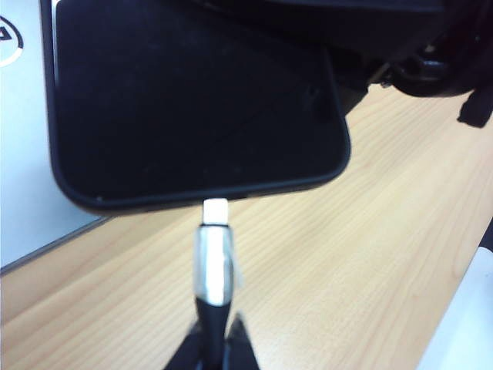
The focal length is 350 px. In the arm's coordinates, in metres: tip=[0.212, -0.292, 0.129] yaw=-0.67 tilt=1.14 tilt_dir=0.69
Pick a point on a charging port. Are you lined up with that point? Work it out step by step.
Charging port: pixel (216, 194)
Spot straight below the gripper: (144, 364)
Gap right in the picture ~ -0.012 m, ignoring height (the point only appears right of the landing spot because of the viewpoint)
Gap up in the picture ~ 0.025 m
Picture right, in the arm's axes = (cos(yaw), sin(yaw)) = (cos(-0.67), sin(-0.67)) = (0.784, -0.621)
Picture up, in the arm's axes = (-sin(yaw), cos(yaw)) = (0.621, 0.784)
Move = gap right * picture right + gap up * picture up = -0.012 * (0.784, -0.621) + 0.025 * (0.621, 0.784) = (0.006, 0.027) m
Goal = tip + move = (0.212, -0.292) + (0.006, 0.027) = (0.218, -0.265) m
Length of the move = sqrt(0.006**2 + 0.027**2) = 0.028 m
Lined up (within 0.02 m)? 0.028 >= 0.02, so no
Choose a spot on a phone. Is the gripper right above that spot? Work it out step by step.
Phone: pixel (193, 95)
Spot straight below the gripper: (144, 364)
Gap right in the picture ~ -0.022 m, ignoring height (the point only appears right of the landing spot because of the viewpoint)
Gap up in the picture ~ 0.049 m
Picture right, in the arm's axes = (cos(yaw), sin(yaw)) = (cos(-0.67), sin(-0.67)) = (0.784, -0.621)
Picture up, in the arm's axes = (-sin(yaw), cos(yaw)) = (0.621, 0.784)
Move = gap right * picture right + gap up * picture up = -0.022 * (0.784, -0.621) + 0.049 * (0.621, 0.784) = (0.013, 0.052) m
Goal = tip + move = (0.212, -0.292) + (0.013, 0.052) = (0.225, -0.240) m
Length of the move = sqrt(0.013**2 + 0.052**2) = 0.054 m
Lined up (within 0.02 m)? 0.054 >= 0.02, so no
